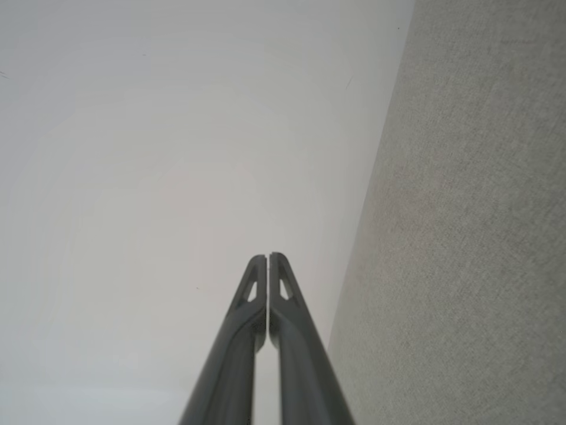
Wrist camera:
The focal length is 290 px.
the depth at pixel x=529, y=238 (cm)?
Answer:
15.9 cm
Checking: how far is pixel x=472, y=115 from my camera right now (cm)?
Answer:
20.5 cm
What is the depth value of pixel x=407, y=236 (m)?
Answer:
0.288 m
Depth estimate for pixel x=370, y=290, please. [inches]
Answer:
14.7 in
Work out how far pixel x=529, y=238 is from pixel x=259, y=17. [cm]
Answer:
42.9 cm
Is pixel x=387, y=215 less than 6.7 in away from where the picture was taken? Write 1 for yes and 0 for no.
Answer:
0
